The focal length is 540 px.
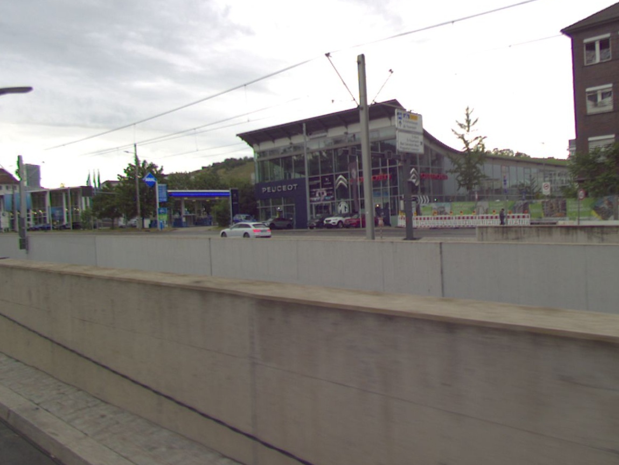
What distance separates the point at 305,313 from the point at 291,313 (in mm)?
699

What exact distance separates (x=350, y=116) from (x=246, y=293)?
40500mm

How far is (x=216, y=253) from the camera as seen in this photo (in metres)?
20.2

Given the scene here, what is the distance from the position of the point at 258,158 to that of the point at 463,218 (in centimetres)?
3342

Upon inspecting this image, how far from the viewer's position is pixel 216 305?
20.4 meters

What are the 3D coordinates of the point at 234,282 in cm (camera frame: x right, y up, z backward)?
(-258, -173, -1947)

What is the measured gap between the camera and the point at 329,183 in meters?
60.7

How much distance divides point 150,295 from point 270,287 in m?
8.38

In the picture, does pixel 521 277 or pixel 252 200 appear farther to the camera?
pixel 252 200

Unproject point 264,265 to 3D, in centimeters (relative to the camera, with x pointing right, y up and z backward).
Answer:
(-144, -106, -1818)

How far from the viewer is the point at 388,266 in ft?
46.6

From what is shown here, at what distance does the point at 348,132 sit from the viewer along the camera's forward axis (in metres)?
58.3

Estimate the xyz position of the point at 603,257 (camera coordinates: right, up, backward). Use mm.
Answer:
(5816, -485, -10091)

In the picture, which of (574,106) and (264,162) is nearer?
(574,106)

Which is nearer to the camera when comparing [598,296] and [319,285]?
[598,296]

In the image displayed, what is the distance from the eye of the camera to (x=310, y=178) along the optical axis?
62877 mm

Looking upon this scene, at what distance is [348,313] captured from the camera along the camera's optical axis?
15.4 meters

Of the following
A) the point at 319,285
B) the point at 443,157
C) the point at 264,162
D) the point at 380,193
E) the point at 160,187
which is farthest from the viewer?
the point at 160,187

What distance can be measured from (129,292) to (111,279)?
1821mm

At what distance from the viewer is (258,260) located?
60.4 feet

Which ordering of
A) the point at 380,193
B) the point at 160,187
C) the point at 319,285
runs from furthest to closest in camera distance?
the point at 160,187, the point at 380,193, the point at 319,285

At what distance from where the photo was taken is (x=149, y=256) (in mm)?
24008

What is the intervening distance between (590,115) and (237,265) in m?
34.0
